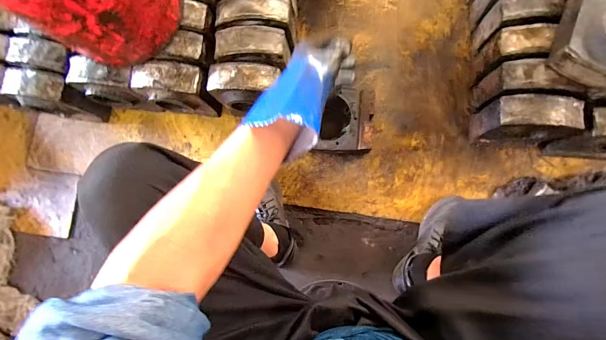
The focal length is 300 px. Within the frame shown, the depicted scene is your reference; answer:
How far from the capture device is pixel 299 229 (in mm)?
792

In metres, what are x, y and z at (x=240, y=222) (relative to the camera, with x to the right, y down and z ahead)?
(-0.067, 0.057, 0.327)

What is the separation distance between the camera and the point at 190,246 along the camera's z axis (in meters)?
0.279

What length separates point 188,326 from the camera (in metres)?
0.241

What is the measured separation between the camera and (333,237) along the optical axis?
2.558ft

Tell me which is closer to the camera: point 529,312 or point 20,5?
point 529,312

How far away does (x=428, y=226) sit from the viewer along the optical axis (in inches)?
28.20

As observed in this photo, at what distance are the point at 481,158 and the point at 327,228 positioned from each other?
0.439 meters

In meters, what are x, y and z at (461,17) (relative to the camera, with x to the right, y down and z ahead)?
(0.433, -0.416, 0.814)

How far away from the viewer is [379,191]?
782mm

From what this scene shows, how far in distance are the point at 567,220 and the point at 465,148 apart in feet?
1.596

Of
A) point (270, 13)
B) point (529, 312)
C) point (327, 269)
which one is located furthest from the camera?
point (327, 269)

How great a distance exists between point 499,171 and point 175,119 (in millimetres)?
886

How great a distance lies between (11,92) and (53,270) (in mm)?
497

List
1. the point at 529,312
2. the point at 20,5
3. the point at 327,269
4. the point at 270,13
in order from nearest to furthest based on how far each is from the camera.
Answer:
the point at 529,312
the point at 20,5
the point at 270,13
the point at 327,269

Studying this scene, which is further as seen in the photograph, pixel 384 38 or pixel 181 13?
pixel 384 38

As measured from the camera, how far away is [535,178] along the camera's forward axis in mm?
748

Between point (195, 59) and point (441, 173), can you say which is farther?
point (441, 173)

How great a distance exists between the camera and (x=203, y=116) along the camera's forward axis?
85.9cm

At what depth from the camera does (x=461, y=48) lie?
2.652ft

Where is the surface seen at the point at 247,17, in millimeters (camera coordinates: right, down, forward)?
(-123, -343, 681)

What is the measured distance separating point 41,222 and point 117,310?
2.999 feet

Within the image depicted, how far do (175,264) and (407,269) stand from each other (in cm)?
56.5
